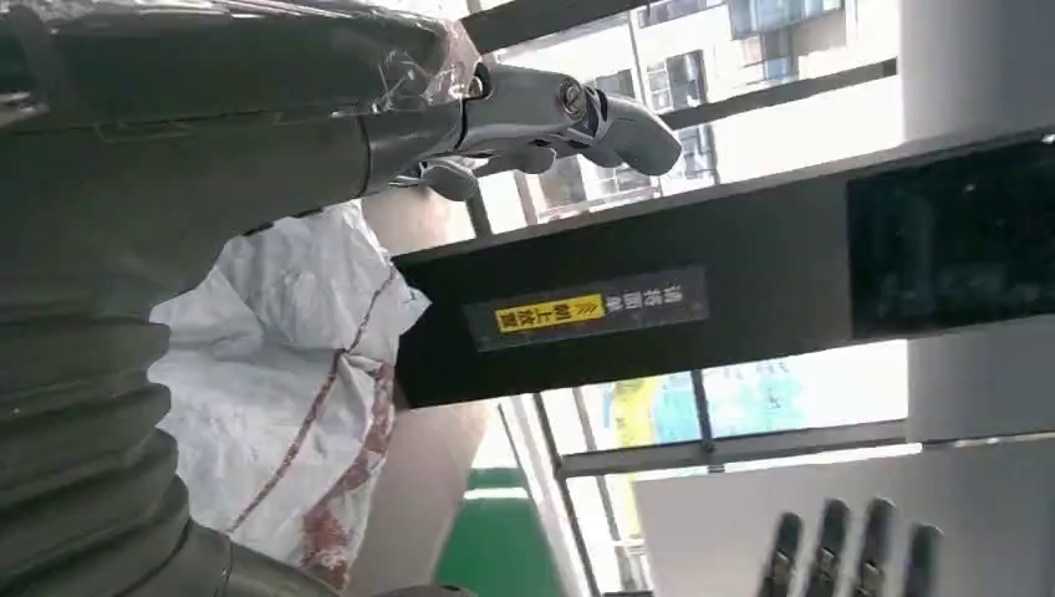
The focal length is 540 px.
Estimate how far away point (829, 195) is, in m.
0.389
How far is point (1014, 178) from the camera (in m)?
0.361
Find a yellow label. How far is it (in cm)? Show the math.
Location: (551, 314)
Opposite edges: (498, 322), (602, 305)
Size in the image = sqrt((602 - 498)**2 + (322 - 305)**2) = 105 px
Actual size ~ 9.6 cm
Depth = focal length * actual size / size in the image = 540 * 9.6 / 105 = 49.4 cm
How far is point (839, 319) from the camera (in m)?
0.424
